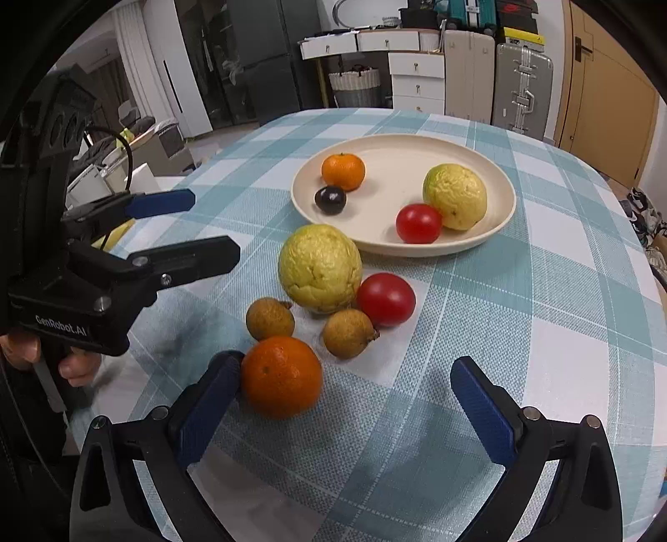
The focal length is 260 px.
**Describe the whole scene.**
A table with a blue-green and white checked cloth holds a cream plate with some fruit and a tomato on it, and more lie on the cloth nearby. Black gripper jaws with dark blue pads reach in from the bottom, and another gripper is held at the left. Behind the table are suitcases, white drawers and a wooden door.

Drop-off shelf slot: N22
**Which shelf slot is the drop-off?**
Slot N22

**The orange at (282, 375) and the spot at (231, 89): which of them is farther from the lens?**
the spot at (231, 89)

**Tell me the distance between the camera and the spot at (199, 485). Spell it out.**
four inches

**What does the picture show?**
Robot-style grippers are around a table with a checked cloth, where fruit and tomatoes lie on and beside a plate.

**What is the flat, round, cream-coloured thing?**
It is a plate.

